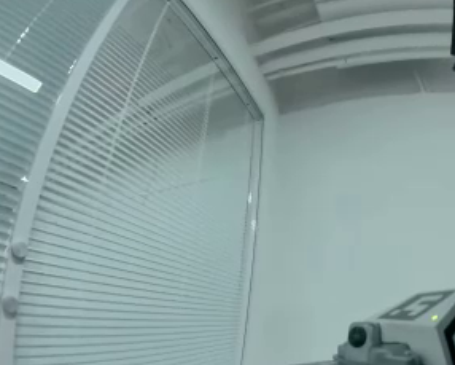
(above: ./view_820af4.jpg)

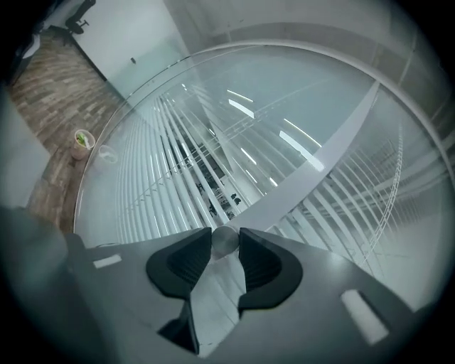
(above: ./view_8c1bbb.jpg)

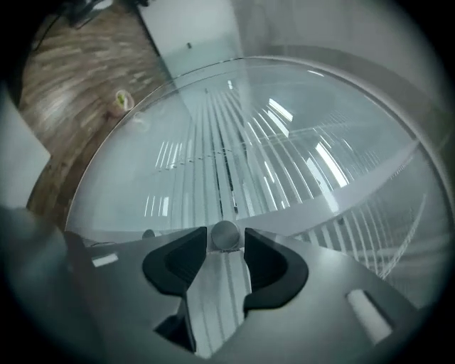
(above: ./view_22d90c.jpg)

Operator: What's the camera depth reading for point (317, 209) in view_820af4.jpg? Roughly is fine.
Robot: 1.26 m
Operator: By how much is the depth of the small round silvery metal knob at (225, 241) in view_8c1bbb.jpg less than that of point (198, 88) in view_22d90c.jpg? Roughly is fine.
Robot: 0.47 m
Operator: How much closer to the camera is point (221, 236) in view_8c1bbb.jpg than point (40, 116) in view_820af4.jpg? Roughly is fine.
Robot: 0.33 m
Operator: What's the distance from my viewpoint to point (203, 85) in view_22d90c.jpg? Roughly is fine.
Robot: 0.59 m
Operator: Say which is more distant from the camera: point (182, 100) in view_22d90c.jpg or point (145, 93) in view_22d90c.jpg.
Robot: point (145, 93) in view_22d90c.jpg
